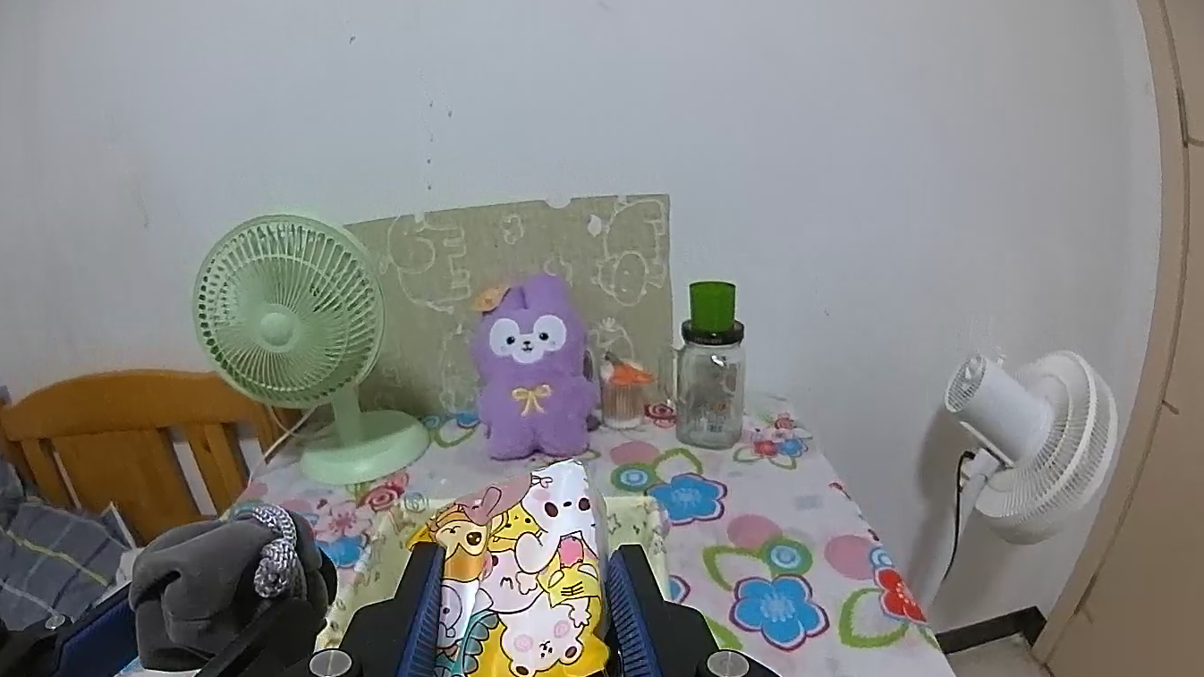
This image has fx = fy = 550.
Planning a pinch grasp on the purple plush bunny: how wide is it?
Close to 4.8 in.
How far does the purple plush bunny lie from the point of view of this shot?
Estimated at 24.2 in.
